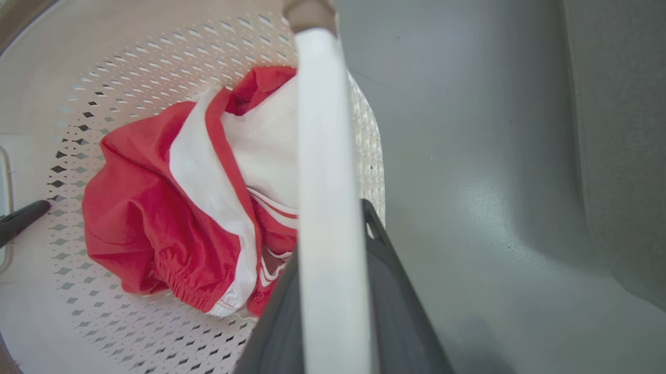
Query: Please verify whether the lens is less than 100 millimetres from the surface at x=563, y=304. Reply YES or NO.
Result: NO
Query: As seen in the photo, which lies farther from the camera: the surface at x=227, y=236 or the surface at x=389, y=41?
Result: The surface at x=389, y=41
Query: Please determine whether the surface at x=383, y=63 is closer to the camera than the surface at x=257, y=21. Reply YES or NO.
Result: NO
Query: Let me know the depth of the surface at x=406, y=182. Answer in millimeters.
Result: 204 millimetres
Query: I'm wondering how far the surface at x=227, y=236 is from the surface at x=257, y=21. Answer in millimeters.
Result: 132 millimetres
